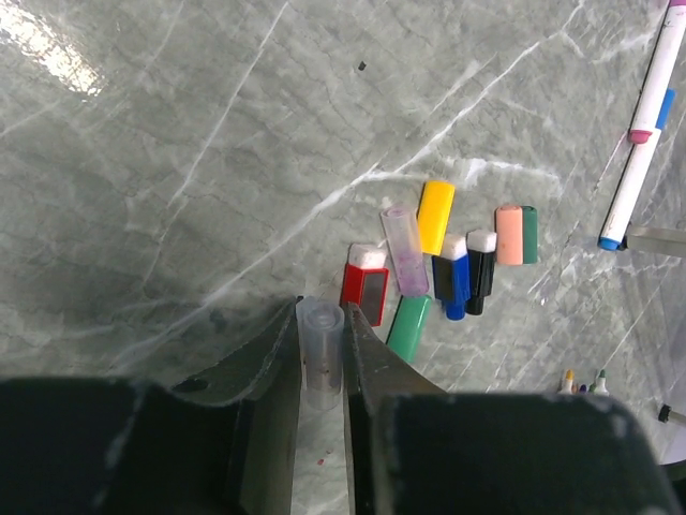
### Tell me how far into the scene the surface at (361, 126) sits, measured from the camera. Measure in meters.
about 0.15 m

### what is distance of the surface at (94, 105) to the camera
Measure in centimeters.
about 10 cm

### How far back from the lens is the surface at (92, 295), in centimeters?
about 11 cm

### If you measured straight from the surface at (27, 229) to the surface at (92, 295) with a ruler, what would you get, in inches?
about 1 in

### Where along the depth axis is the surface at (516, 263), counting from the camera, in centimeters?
about 22 cm

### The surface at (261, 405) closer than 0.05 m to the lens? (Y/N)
N

